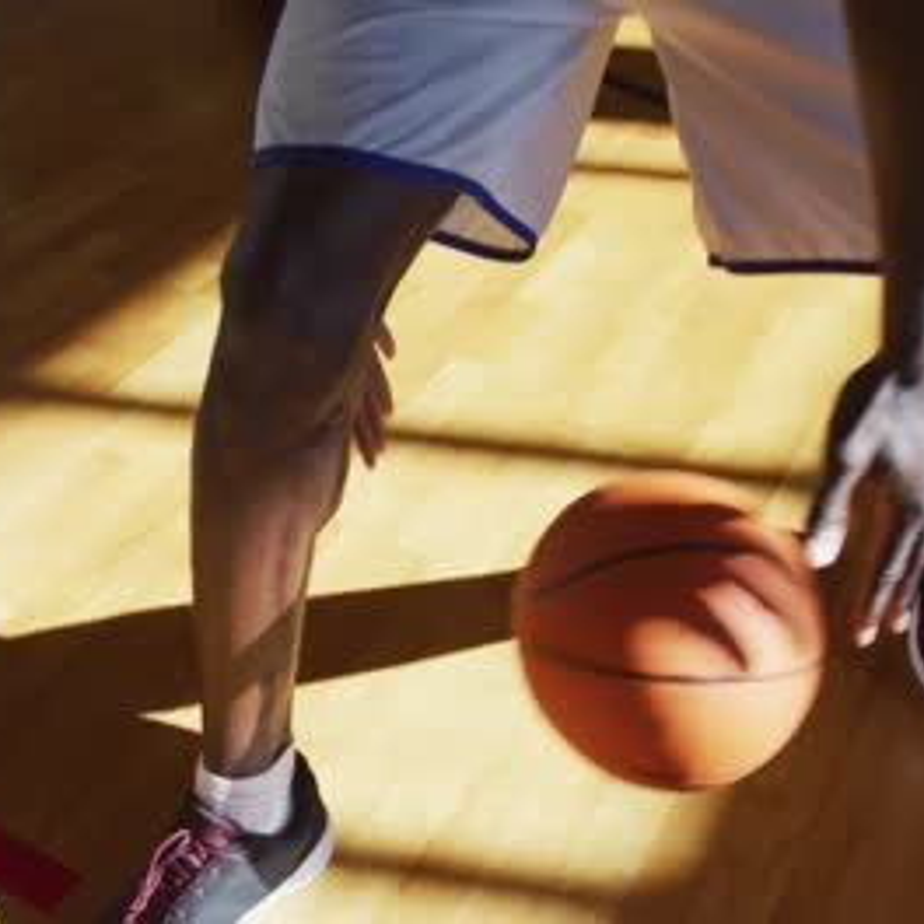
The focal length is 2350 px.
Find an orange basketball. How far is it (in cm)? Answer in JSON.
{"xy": [670, 631], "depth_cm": 171.5}
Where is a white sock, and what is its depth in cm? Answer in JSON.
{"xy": [250, 796], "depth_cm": 188.0}
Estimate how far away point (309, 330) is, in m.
1.65
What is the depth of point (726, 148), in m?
1.89
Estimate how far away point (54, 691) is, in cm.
215.3
